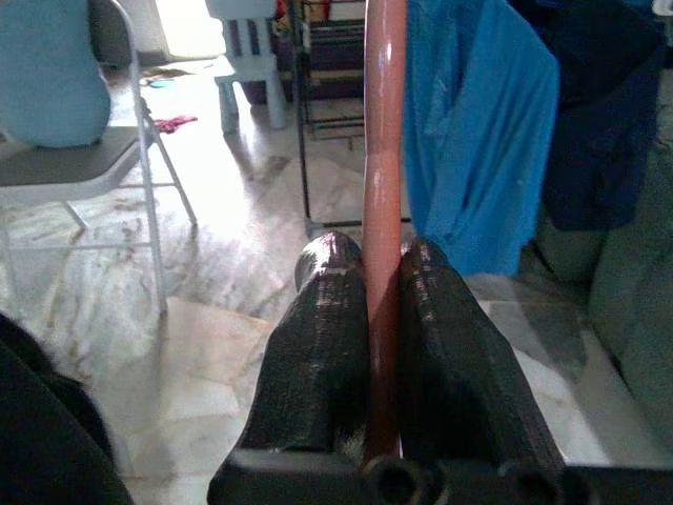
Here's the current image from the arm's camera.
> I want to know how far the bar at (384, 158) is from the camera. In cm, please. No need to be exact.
Approx. 9 cm.
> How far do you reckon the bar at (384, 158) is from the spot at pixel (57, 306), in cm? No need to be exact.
Approx. 138 cm.
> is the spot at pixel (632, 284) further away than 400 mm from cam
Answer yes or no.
Yes.
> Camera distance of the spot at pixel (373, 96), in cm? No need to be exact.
Approx. 9 cm.
